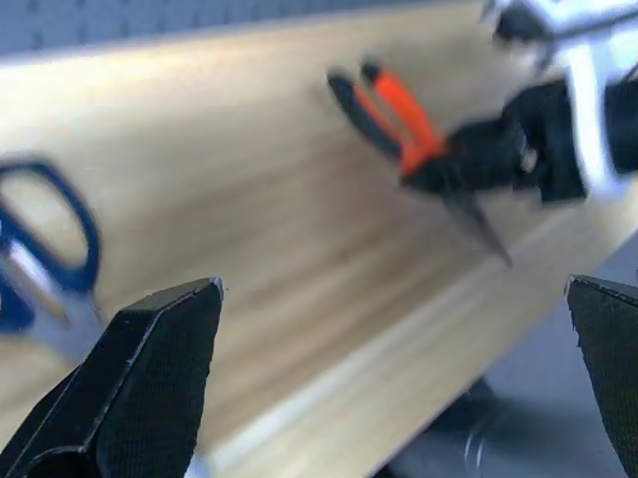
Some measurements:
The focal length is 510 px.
From where the picture was taken, pixel <510, 170> is about 26.9 cm away.
The camera is separated from pixel <354, 35> by 43.5 cm.
In camera coordinates, pixel <21, 171> has a depth of 27.7 cm.
